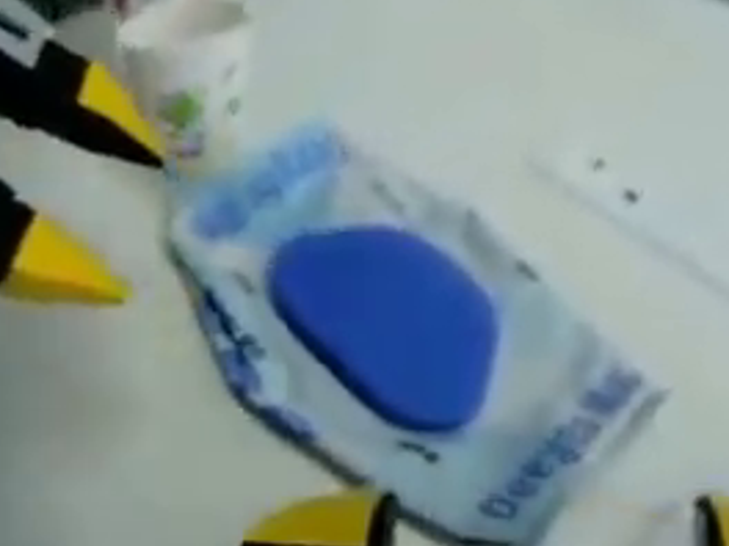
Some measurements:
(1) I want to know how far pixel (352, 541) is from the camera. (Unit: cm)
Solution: 9.3 centimeters.
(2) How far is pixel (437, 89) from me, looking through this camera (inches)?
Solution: 15.6 inches.
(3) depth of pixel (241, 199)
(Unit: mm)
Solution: 277 millimeters.
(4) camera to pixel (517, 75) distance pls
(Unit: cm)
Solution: 42.1 centimeters.
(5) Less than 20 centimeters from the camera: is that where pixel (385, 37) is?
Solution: No.
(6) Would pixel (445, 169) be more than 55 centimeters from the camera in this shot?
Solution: No.
